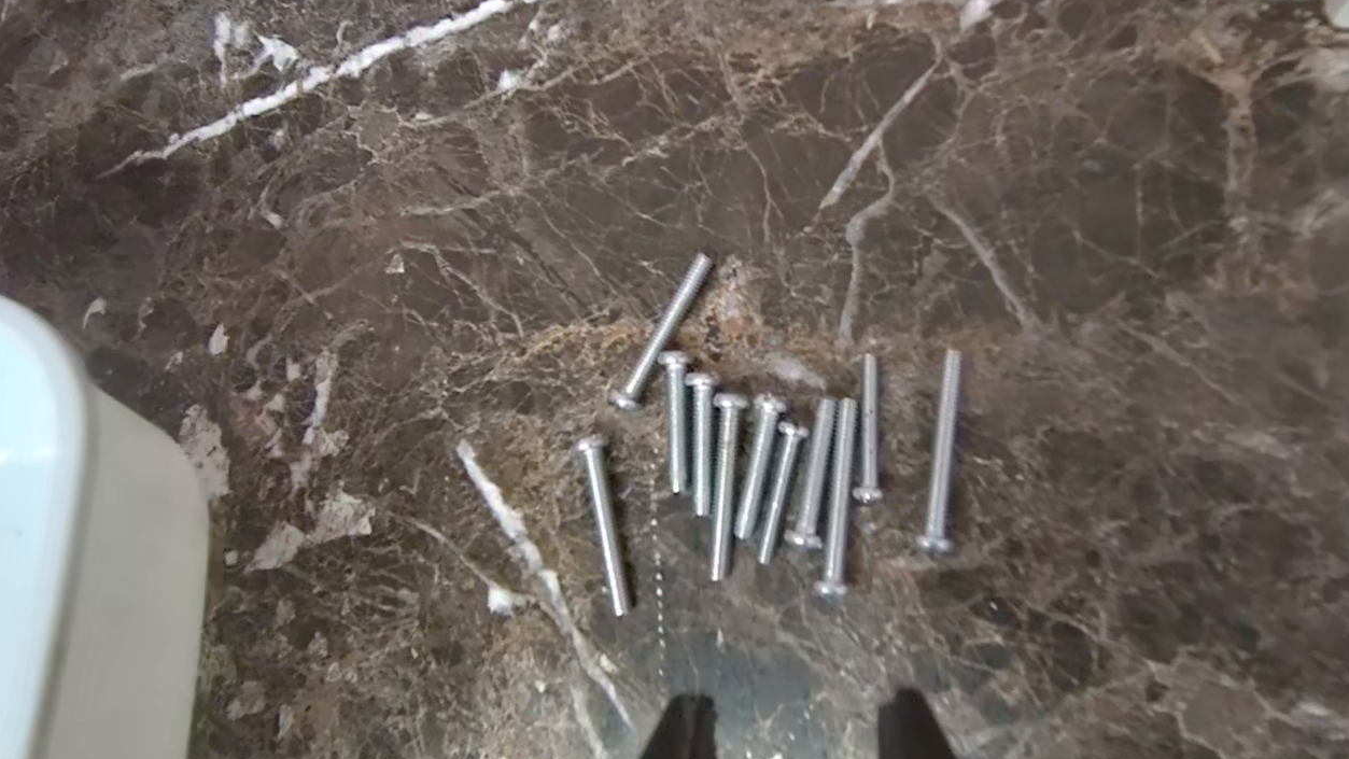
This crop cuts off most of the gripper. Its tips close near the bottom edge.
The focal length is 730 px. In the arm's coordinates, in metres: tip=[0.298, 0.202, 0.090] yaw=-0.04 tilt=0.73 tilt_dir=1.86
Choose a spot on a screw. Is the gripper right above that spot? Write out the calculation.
Screw: at (701, 262)
Going straight down, the gripper lands at: (883, 634)
Gap right in the image ≈ -0.044 m
Gap up in the image ≈ 0.085 m
Image right, in the arm's axes = (cos(yaw), sin(yaw)) = (cos(-0.04), sin(-0.04)) = (0.999, -0.040)
Image up, in the arm's axes = (-sin(yaw), cos(yaw)) = (0.040, 0.999)
Move = gap right × image right + gap up × image up = -0.044 × (0.999, -0.040) + 0.085 × (0.040, 0.999) = (-0.041, 0.087) m
Goal = tip + move = (0.298, 0.202) + (-0.041, 0.087) = (0.257, 0.289) m
Distance to move = √((-0.041)² + 0.087²) = 0.096 m
Lined up (within 0.02 m)? 0.096 ≥ 0.02, so no
